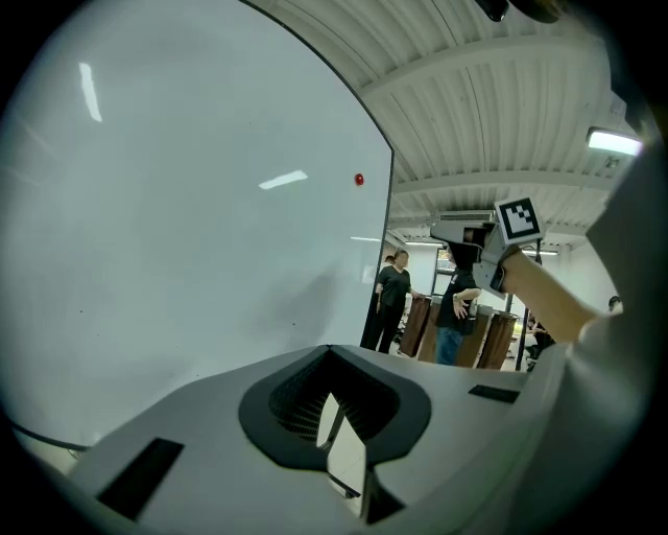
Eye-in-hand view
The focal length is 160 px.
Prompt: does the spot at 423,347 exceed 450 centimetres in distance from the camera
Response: No.

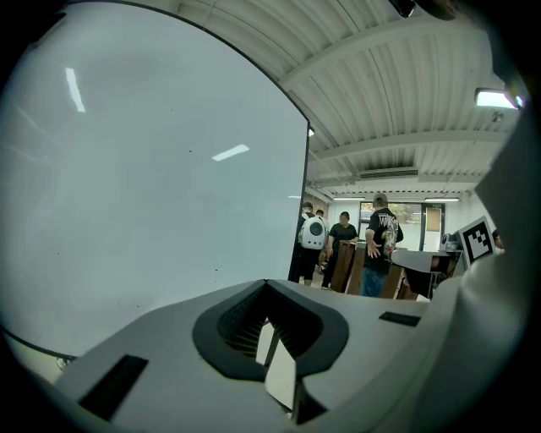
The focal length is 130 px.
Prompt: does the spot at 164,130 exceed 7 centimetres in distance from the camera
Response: Yes.

